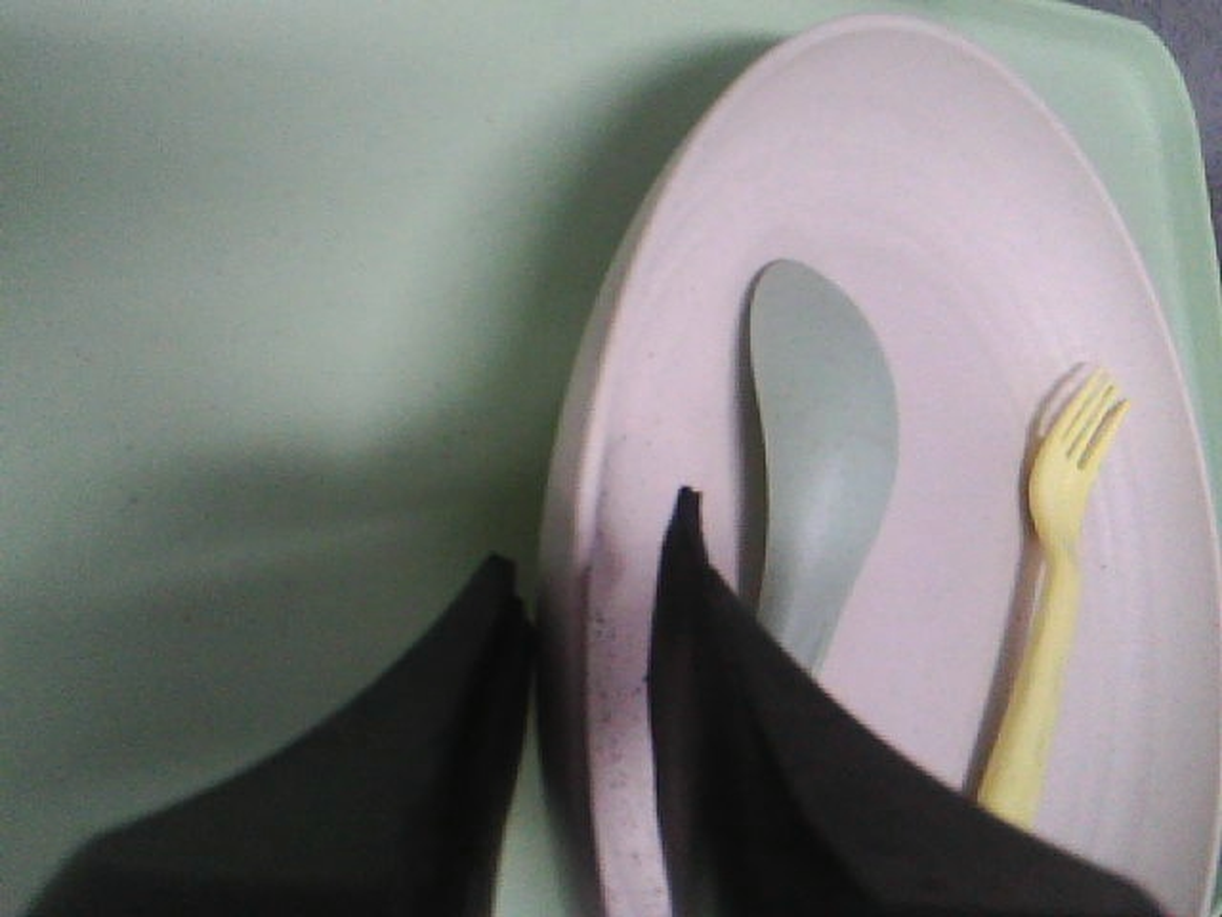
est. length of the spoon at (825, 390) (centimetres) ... 7
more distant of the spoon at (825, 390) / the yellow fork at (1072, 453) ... yellow fork
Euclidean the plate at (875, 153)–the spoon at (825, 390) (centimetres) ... 6
